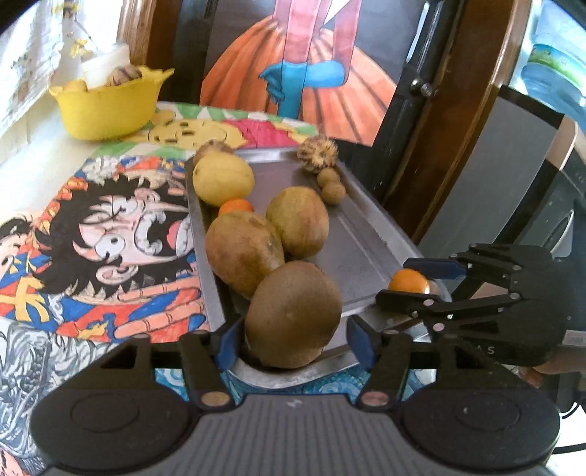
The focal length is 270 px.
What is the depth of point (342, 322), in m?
0.195
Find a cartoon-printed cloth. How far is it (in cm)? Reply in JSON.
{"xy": [92, 238], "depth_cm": 19.3}
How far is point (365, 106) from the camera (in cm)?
77.4
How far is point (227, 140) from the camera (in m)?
0.413
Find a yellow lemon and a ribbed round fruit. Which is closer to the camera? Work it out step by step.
Yellow lemon: pixel (222, 179), depth ≈ 23.4 cm
Ribbed round fruit: pixel (318, 153), depth ≈ 32.3 cm
Compare the depths: 23.4 < 32.3
Answer: yellow lemon
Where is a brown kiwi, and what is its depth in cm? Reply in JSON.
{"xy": [293, 311], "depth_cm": 12.5}
